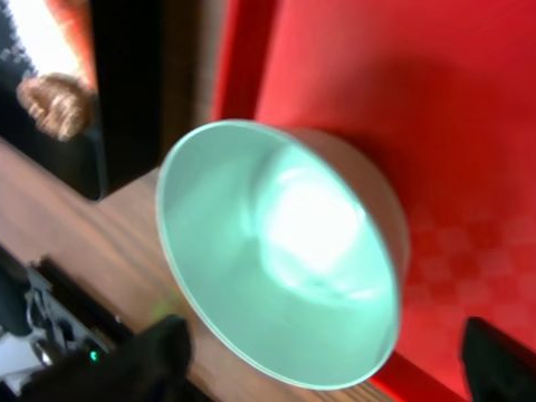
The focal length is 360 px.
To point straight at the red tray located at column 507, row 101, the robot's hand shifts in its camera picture up.
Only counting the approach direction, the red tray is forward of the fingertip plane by 5.6cm.
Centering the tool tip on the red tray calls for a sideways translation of 6.3cm right.
